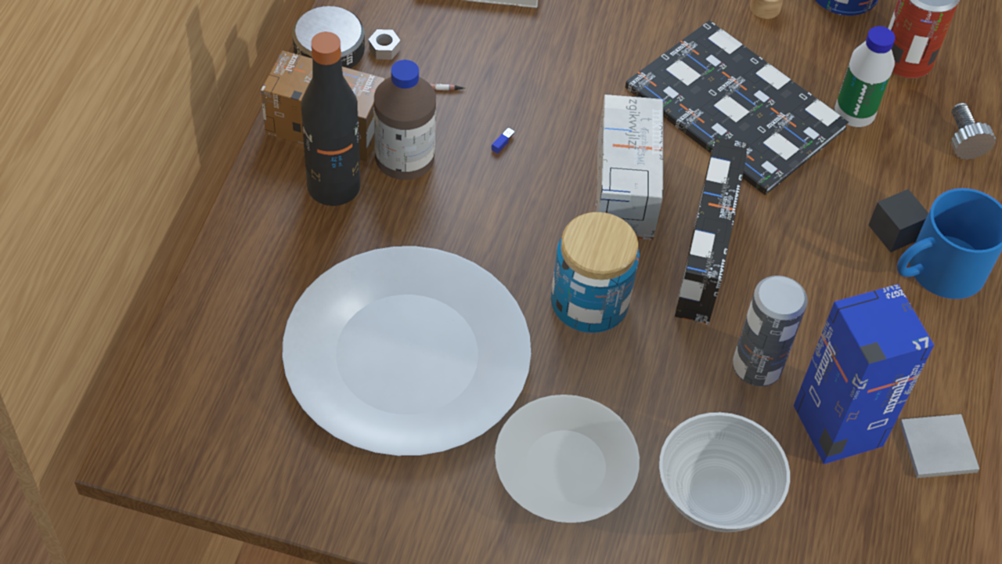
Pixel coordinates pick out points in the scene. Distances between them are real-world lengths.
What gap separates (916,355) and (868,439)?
0.154 meters

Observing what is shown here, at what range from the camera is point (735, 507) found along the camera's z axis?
1594mm

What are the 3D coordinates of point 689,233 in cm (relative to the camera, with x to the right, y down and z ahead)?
(21.1, -5.5, 179.2)

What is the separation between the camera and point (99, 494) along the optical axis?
158.7 cm

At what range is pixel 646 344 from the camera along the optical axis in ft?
5.591

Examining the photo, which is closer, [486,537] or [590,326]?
[486,537]

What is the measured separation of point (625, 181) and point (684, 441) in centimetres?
29.9

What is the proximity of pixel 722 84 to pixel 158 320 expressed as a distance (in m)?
0.717

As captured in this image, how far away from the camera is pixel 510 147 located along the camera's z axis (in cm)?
185.0

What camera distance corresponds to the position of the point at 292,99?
1.777m

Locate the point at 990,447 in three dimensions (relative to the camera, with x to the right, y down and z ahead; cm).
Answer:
(81.6, 27.6, 267.0)

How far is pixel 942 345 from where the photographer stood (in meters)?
1.723

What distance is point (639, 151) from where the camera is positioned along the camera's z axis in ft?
5.757

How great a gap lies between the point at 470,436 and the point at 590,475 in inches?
4.96

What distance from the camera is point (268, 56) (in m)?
1.972

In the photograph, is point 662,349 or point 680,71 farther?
point 680,71

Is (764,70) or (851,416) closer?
(851,416)
